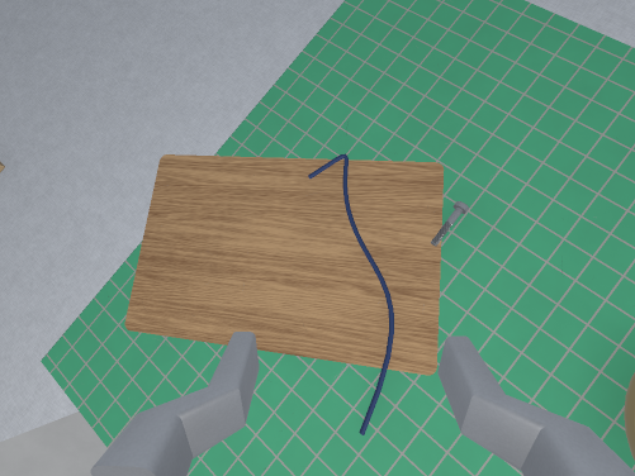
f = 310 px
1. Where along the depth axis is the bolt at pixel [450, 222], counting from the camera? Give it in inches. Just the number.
13.3
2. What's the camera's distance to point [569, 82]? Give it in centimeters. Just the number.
35.8
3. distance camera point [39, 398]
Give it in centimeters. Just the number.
108.1
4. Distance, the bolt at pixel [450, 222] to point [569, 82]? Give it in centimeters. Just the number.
22.1
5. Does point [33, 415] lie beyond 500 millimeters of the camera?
yes
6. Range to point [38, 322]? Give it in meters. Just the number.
1.140
